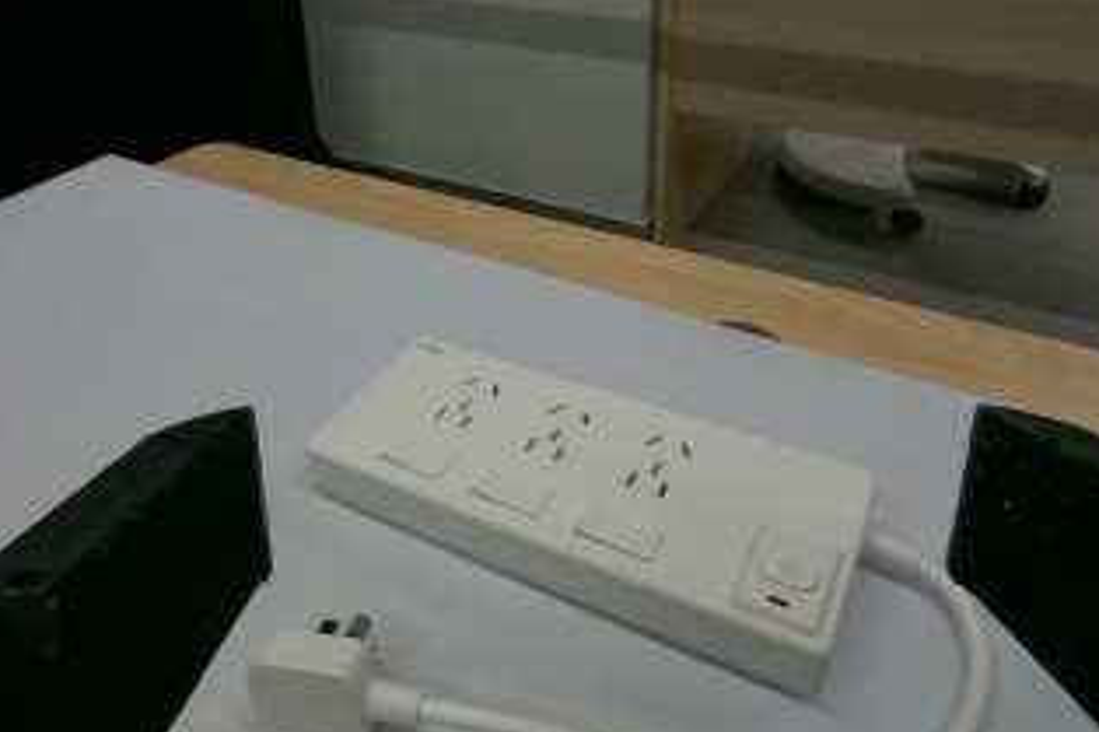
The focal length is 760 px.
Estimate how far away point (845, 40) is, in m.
1.271
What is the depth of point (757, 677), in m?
0.250
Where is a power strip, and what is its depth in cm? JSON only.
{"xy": [673, 520], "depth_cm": 27.3}
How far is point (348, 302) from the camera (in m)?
0.444
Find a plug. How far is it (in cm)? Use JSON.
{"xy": [313, 667], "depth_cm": 22.3}
